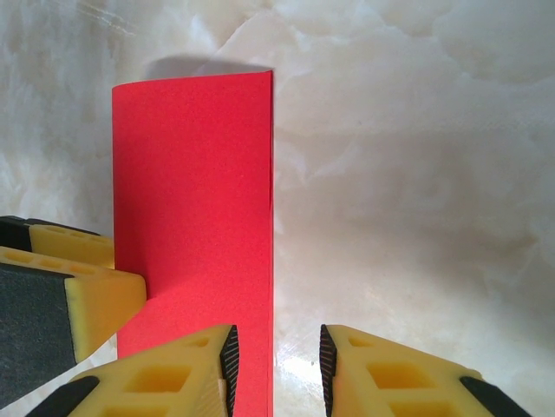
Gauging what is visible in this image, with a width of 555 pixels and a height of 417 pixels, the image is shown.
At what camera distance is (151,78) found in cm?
18.9

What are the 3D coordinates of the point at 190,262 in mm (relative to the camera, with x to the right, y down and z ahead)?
(-41, 24, 162)

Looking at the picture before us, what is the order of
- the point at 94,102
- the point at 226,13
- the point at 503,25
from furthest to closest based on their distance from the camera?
the point at 94,102 → the point at 226,13 → the point at 503,25

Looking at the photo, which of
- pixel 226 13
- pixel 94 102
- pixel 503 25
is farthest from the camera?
pixel 94 102

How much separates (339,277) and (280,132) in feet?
0.207

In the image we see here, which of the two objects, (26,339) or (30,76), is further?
(30,76)

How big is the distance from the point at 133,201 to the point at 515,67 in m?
0.162

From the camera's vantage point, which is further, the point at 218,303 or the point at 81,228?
the point at 81,228

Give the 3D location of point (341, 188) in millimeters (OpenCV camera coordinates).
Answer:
(24, -9, 128)

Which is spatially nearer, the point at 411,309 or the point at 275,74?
the point at 411,309

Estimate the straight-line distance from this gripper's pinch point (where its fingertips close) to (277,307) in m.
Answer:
0.054

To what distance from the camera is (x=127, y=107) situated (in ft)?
0.551

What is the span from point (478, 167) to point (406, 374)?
0.066 metres

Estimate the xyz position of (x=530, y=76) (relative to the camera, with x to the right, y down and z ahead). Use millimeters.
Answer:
(70, -37, 93)

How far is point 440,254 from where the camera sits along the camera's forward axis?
0.109 m

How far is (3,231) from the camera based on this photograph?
17.8cm

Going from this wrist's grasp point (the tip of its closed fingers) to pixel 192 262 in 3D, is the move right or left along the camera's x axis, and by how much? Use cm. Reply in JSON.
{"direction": "left", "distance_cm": 4.1}

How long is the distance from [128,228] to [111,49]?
119 millimetres

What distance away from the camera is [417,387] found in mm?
67

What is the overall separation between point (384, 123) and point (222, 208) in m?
0.078

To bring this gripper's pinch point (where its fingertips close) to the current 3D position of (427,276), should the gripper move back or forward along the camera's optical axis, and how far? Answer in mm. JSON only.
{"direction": "forward", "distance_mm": 19}

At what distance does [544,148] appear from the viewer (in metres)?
0.092

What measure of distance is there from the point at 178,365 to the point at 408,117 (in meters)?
0.099

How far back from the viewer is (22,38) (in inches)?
11.33

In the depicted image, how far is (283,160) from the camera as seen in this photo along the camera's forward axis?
142 mm

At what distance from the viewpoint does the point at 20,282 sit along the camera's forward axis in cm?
12.3

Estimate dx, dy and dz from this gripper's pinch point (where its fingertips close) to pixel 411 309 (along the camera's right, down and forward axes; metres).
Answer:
(0.045, -0.002, 0.022)
